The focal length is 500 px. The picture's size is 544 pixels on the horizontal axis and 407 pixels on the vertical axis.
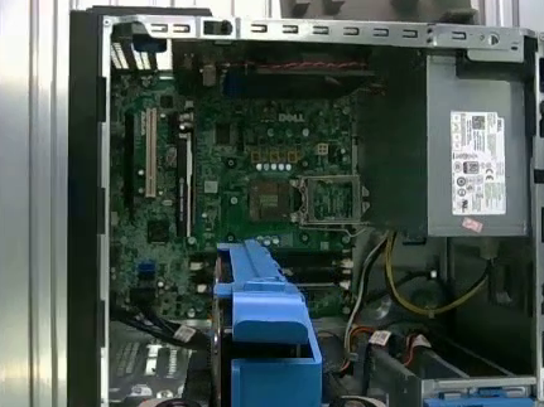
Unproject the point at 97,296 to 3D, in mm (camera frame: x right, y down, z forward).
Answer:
(-117, 63, 330)

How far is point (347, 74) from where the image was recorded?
37.4 centimetres

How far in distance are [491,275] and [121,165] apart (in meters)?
0.339

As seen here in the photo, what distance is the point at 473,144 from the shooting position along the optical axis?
0.390 m

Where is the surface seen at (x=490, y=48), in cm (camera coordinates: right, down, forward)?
(16.0, -11.4, 37.7)

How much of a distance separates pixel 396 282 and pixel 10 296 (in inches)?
15.54

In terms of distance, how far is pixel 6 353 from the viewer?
47.9 centimetres

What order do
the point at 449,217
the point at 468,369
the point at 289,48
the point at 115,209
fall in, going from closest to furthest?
1. the point at 289,48
2. the point at 449,217
3. the point at 468,369
4. the point at 115,209

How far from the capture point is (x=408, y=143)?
414mm

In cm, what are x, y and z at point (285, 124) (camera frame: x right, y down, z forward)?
(1.3, -8.1, 50.9)

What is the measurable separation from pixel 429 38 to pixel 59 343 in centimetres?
43.4

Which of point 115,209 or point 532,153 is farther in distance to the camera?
point 115,209

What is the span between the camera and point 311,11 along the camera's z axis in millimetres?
522

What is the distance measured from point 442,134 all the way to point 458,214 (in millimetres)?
62

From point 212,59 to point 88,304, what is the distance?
0.747 ft

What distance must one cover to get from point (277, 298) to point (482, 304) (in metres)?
0.400

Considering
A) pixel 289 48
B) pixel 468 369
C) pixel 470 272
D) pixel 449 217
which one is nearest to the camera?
pixel 289 48

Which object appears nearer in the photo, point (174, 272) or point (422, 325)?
point (174, 272)

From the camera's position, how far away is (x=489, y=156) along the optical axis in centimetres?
39.2

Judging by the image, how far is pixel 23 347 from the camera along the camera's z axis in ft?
1.580

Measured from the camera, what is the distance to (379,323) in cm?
53.1

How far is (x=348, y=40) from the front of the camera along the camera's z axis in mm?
356
